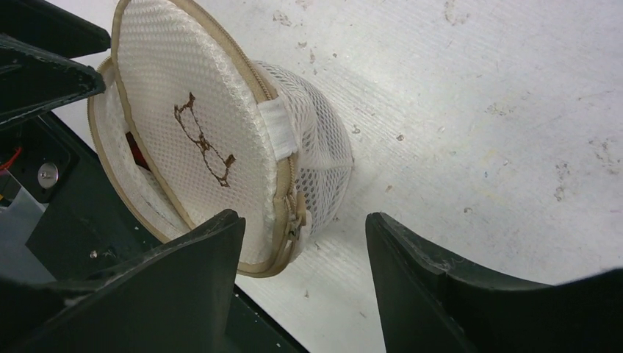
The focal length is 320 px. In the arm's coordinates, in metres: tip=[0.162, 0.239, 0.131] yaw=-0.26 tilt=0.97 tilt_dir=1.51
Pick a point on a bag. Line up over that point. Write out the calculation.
Bag: pixel (219, 132)
Where the gripper would land: (305, 214)
Offset right in the image ≈ -0.045 m
Offset up in the image ≈ 0.042 m
Image right, in the arm's axes = (cos(yaw), sin(yaw)) = (cos(-0.26), sin(-0.26)) = (0.966, -0.257)
Image up, in the arm's axes = (-sin(yaw), cos(yaw)) = (0.257, 0.966)
Move = offset right × image right + offset up × image up = -0.045 × (0.966, -0.257) + 0.042 × (0.257, 0.966) = (-0.033, 0.052) m
Target = tip + move = (0.162, 0.239) + (-0.033, 0.052) = (0.129, 0.291) m
Length of the move = √((-0.033)² + 0.052²) = 0.062 m
Already lined up (within 0.02 m)? 0.062 ≥ 0.02, so no
